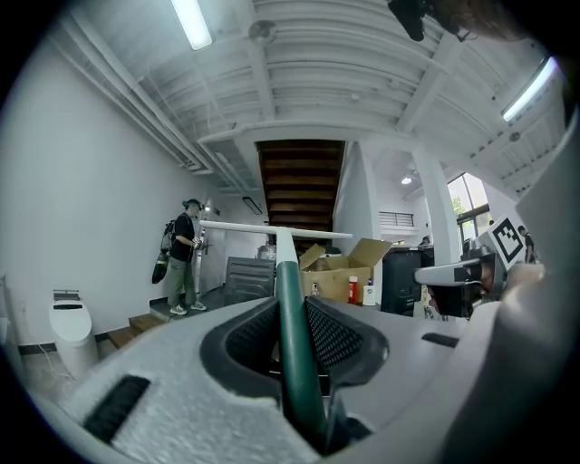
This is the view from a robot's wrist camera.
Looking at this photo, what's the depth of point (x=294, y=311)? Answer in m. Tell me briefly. Point (x=294, y=311) appears at a camera distance of 0.09 m.
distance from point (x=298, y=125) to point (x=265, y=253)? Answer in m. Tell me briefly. Point (x=298, y=125) and point (x=265, y=253) are 1.91 m apart.
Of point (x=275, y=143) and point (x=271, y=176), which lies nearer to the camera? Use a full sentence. When point (x=275, y=143) and point (x=271, y=176) are compared by distance to the camera, the closer is point (x=275, y=143).
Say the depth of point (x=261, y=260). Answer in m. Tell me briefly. In camera coordinates, point (x=261, y=260) has a depth of 1.31 m.
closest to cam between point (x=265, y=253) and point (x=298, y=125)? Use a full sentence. In the comparison between point (x=265, y=253) and point (x=298, y=125), the closer to the camera is point (x=298, y=125).
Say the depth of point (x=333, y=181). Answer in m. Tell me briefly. Point (x=333, y=181) sits 2.17 m from the camera.
